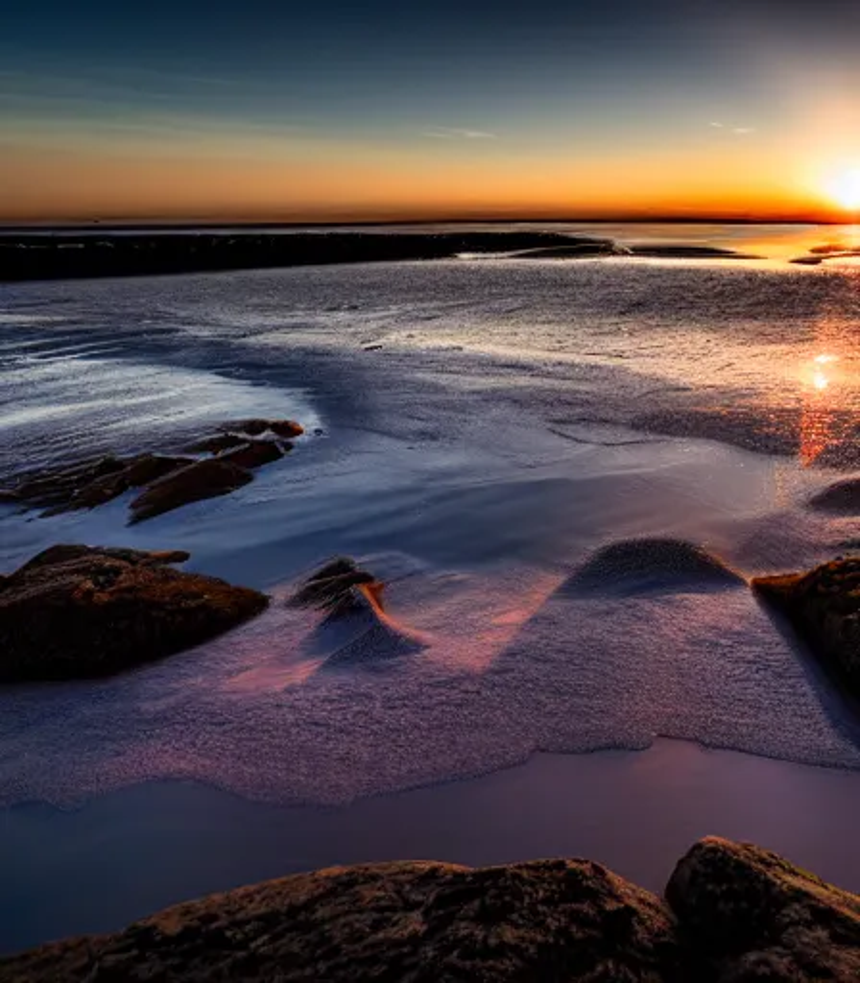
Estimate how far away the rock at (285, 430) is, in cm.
766.8
